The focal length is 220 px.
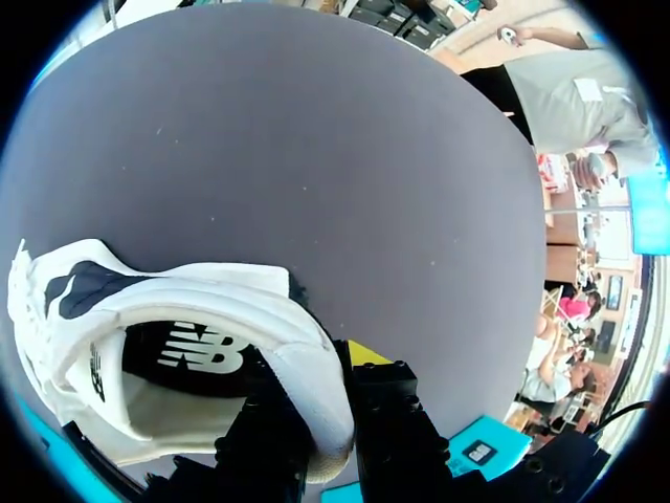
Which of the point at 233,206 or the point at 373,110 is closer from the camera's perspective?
the point at 233,206

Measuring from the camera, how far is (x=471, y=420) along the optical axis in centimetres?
27.6

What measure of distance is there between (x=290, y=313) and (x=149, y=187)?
14.5 cm

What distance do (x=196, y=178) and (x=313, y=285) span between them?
11.8 cm

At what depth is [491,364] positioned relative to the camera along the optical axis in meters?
0.274

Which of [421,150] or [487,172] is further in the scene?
[487,172]

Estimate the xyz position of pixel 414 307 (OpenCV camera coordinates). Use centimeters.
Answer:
(7.7, 4.8, 19.8)

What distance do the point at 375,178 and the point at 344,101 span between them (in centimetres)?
8.2

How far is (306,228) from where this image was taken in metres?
0.160

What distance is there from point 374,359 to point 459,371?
0.235m

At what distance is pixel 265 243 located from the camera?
0.491 ft

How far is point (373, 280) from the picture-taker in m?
0.181

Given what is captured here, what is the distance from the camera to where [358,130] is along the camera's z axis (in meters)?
0.173

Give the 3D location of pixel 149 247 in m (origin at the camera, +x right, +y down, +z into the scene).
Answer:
(-0.131, -0.006, 0.118)

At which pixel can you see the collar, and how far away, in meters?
(313, 393), 0.065 meters

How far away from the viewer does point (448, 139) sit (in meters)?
0.217

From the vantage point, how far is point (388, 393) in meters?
0.070

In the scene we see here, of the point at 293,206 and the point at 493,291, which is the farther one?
the point at 493,291
